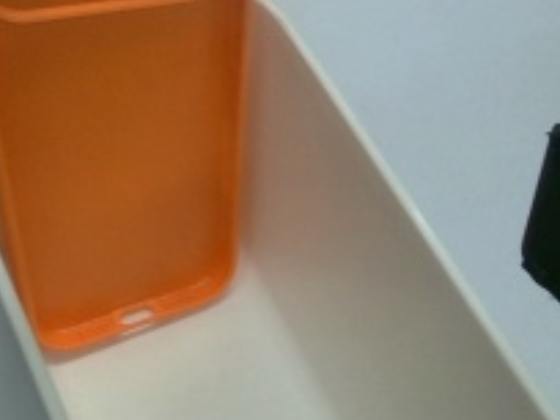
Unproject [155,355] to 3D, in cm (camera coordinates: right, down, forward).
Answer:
(-4.4, 5.0, 20.3)

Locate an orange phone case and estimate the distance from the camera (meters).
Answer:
(116, 127), 0.165 meters

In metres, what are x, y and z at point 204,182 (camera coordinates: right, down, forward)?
(-0.025, -0.009, 0.192)

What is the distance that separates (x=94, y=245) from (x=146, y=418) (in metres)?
0.060

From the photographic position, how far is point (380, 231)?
159 millimetres

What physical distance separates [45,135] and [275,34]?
0.232 ft

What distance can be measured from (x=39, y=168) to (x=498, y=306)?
7.57 inches

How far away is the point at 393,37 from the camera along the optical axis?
32.3 cm

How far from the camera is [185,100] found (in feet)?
0.565

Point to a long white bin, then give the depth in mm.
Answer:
(341, 322), 188 mm

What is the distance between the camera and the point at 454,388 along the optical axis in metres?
0.154

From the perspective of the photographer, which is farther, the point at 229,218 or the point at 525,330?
the point at 525,330

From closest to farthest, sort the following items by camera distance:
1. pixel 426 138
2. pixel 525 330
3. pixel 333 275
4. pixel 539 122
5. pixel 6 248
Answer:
1. pixel 6 248
2. pixel 333 275
3. pixel 525 330
4. pixel 426 138
5. pixel 539 122

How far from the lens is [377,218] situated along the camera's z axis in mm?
159

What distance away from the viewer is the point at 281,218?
0.199m

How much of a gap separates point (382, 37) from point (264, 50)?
0.162 metres

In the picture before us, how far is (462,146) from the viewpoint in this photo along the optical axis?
29.7 cm

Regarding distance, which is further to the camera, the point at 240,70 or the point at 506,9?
the point at 506,9

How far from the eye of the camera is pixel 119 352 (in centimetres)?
20.0
